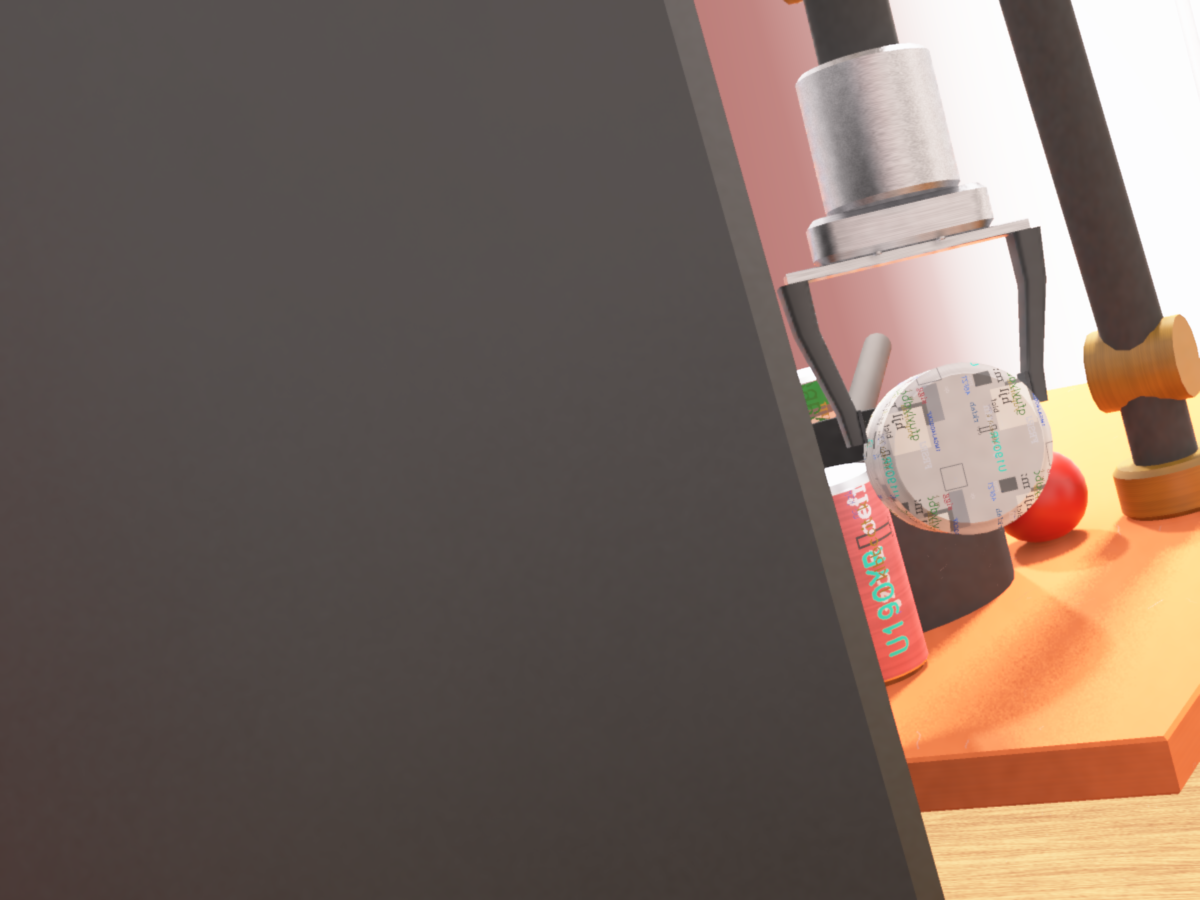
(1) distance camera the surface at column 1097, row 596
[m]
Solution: 1.22 meters.
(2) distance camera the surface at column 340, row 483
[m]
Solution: 0.77 meters.
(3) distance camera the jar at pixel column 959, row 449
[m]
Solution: 1.02 meters.
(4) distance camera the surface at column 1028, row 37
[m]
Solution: 1.29 meters.
